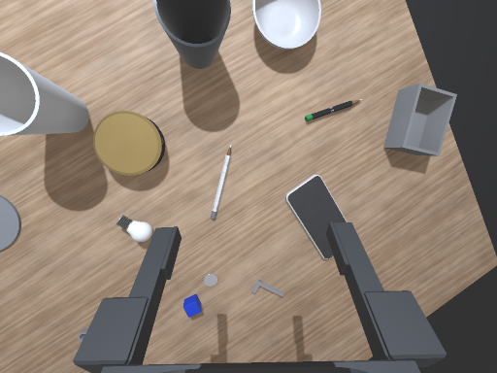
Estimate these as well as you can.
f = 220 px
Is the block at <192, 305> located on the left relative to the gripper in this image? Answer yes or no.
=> Yes
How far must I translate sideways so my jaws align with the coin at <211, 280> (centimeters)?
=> left by 6.6
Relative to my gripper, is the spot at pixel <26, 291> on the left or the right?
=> left
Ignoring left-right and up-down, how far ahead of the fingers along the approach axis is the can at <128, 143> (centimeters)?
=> 17.3
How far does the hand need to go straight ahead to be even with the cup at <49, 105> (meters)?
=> 0.131
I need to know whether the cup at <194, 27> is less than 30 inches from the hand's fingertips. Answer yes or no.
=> Yes
